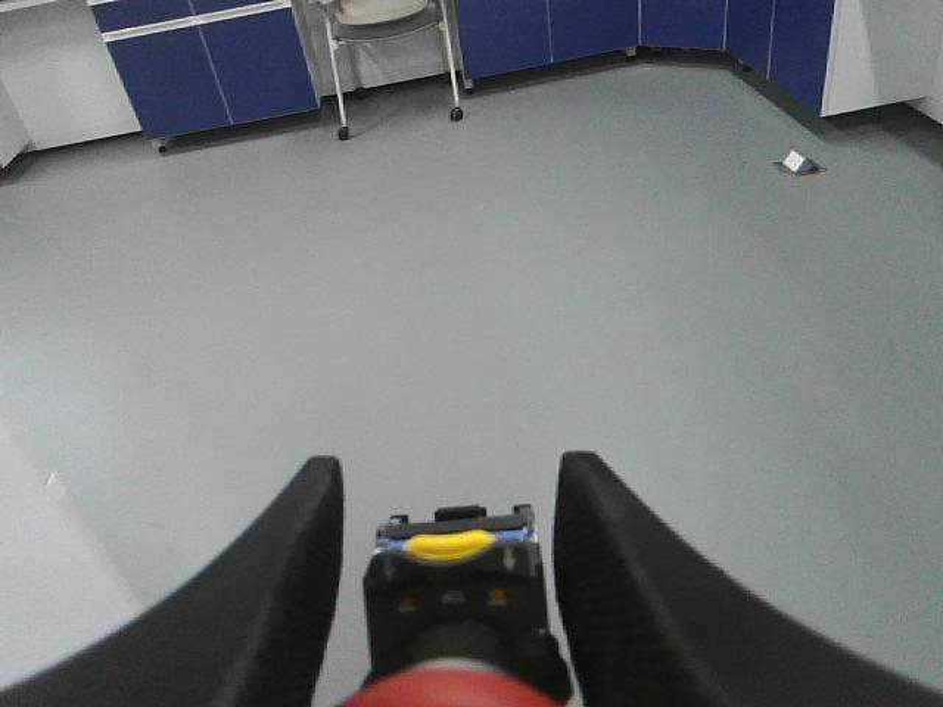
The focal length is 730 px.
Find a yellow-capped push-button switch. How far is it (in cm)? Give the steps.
Position in the image: (450, 545)
Edge pixels: (406, 550), (494, 541)
Span in the image = √((494 - 406)² + (550 - 541)²) = 88 px
Real span ≈ 1.8 cm
Depth = focal length × real span / span in the image = 730 × 1.8 / 88 = 14.9 cm
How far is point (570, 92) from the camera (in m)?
3.150
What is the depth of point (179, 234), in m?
2.622
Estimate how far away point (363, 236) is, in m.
2.367
